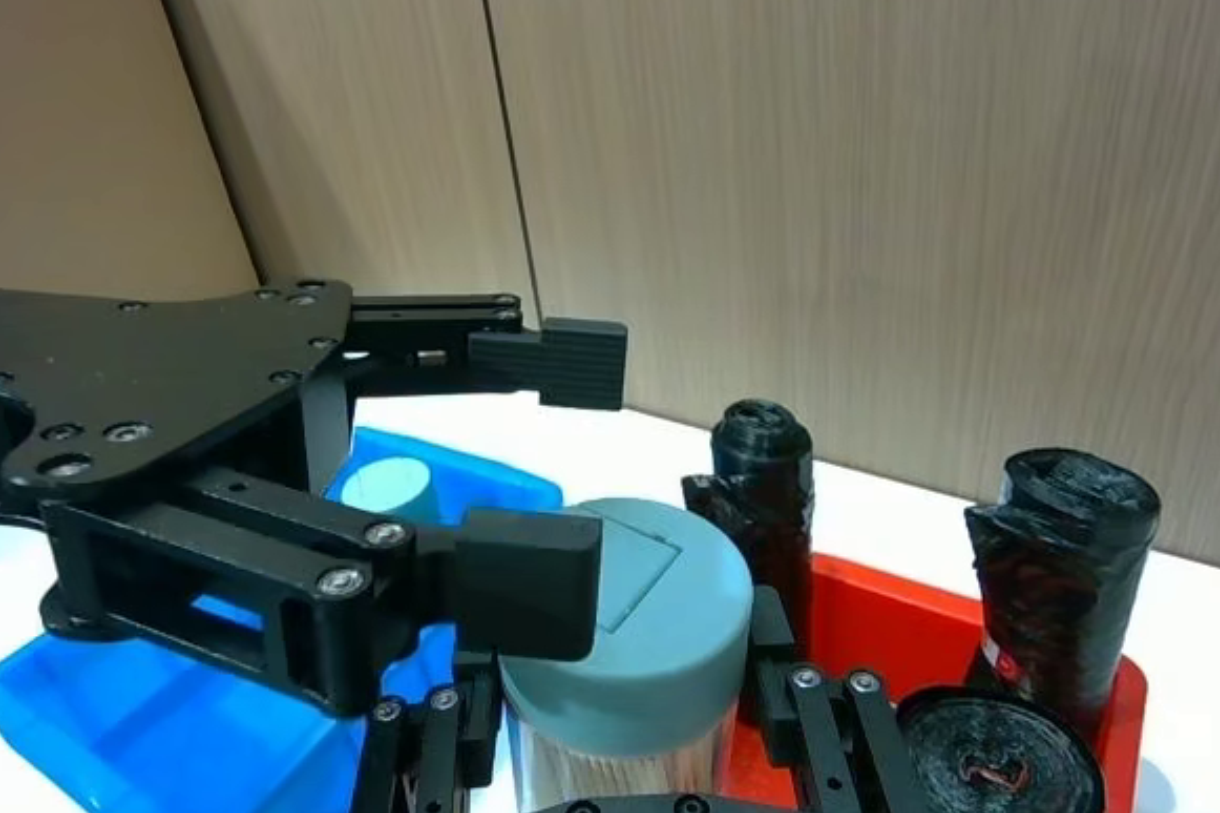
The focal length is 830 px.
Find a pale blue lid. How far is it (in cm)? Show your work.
Position in the image: (658, 681)
Edge pixels: (587, 753), (690, 514)
Span in pixels = √((690 − 587)² + (753 − 514)²) = 260 px
Real span ≈ 4.4 cm
Distance = focal length × real span / span in pixels = 830 × 4.4 / 260 = 14.0 cm
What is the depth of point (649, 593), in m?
0.140
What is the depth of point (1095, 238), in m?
0.407
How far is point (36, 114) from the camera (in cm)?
68.2
